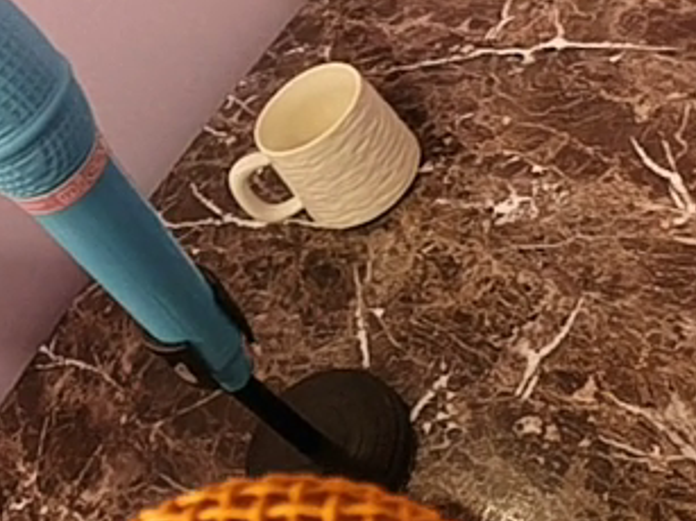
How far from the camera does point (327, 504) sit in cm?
7.6

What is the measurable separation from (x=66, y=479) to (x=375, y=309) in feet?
0.96

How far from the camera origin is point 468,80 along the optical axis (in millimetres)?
611

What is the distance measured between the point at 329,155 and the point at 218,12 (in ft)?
1.29

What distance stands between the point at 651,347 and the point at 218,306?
0.23 m

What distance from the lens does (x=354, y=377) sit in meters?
0.48

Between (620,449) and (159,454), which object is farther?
(159,454)

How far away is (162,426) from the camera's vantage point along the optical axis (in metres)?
0.56

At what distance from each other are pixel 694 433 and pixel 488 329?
145mm

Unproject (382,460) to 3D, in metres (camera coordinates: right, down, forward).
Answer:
(0.020, 0.113, 0.429)

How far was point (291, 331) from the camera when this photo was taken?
551 millimetres

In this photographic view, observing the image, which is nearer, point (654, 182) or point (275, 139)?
point (654, 182)

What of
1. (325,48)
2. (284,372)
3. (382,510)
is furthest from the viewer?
(325,48)

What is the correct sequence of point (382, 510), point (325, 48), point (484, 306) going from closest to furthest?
point (382, 510) → point (484, 306) → point (325, 48)

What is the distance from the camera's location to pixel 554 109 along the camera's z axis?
54.2 centimetres

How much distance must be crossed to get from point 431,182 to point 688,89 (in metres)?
0.20

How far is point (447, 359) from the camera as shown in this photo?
46.7 cm

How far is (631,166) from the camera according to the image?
18.69 inches

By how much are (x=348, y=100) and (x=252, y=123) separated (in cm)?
21.3

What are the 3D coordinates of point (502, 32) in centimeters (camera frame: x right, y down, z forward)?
(13.0, -19.1, 62.6)

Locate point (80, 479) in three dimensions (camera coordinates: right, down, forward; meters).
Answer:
(-0.213, 0.174, 0.578)

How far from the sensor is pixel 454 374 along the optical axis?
0.46m
